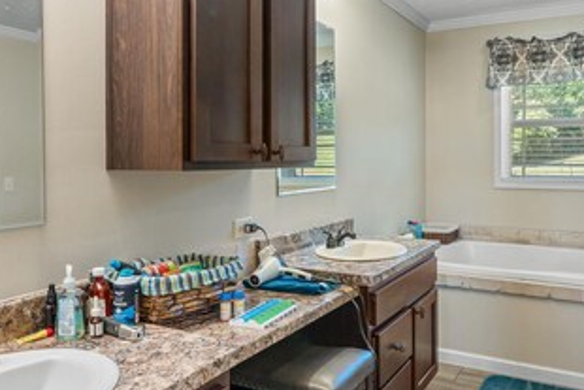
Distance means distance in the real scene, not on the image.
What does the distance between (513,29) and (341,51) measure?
1.84 metres

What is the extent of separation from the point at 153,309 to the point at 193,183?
621 mm

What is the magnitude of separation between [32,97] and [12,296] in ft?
1.78

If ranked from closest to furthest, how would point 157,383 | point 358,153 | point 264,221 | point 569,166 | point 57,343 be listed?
point 157,383
point 57,343
point 264,221
point 358,153
point 569,166

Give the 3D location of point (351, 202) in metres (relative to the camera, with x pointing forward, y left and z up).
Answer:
(3.13, -0.37, -0.04)

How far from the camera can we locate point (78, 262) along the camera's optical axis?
162 centimetres

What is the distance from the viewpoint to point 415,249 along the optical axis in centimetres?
256

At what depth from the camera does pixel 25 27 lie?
1.45m

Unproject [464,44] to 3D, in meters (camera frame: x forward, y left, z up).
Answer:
(4.14, -1.45, 1.27)

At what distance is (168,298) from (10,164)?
0.56 m

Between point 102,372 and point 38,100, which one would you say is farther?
point 38,100

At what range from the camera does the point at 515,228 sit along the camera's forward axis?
13.4 ft

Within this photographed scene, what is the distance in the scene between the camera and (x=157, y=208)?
6.15 ft

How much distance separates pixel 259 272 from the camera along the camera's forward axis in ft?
6.61

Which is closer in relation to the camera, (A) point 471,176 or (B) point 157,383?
(B) point 157,383

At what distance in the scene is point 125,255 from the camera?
1.77 m

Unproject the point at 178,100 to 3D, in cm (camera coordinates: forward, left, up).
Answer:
(152, 33, 28)

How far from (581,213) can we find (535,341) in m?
1.26

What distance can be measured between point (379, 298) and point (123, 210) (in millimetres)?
1058

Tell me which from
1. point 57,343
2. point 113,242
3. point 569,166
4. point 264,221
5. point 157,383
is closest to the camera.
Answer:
point 157,383

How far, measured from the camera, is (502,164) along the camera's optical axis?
4089mm

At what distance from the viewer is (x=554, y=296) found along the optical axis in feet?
9.94

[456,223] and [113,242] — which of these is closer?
[113,242]
